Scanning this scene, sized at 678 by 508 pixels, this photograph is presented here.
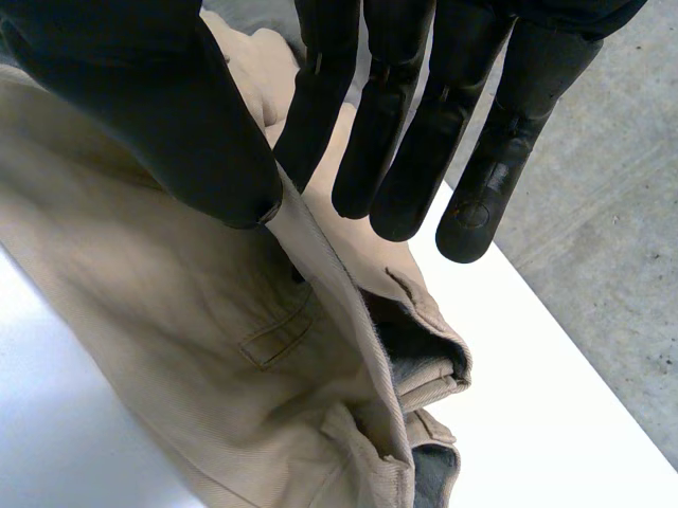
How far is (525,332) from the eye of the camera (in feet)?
1.550

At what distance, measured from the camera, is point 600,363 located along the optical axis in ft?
1.878

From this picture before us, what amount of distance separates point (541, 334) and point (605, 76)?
0.384 metres

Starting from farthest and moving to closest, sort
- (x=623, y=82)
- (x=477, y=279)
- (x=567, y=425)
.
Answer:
(x=623, y=82) → (x=477, y=279) → (x=567, y=425)

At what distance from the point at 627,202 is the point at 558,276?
13.4 cm

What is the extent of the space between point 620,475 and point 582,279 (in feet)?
0.932

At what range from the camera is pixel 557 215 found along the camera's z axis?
62.0 cm

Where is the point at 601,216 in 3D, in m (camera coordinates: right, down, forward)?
(0.374, -0.048, 0.583)

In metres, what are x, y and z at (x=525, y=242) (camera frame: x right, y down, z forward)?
(0.297, -0.012, 0.648)

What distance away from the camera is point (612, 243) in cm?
57.2

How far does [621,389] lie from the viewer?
0.554 metres

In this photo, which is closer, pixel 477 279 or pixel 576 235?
pixel 477 279

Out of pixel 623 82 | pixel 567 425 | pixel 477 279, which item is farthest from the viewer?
pixel 623 82

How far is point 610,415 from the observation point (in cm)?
48.1

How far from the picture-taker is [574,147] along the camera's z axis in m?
0.611

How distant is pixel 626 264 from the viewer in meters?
0.560

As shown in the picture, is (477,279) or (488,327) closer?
(488,327)

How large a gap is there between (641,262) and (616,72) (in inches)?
10.63

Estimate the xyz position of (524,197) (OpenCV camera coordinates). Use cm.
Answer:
(29.8, -8.3, 65.2)

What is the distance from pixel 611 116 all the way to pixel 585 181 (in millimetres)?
94

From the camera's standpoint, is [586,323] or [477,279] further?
[586,323]

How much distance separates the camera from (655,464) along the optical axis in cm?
47.6

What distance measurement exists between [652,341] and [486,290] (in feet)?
0.839
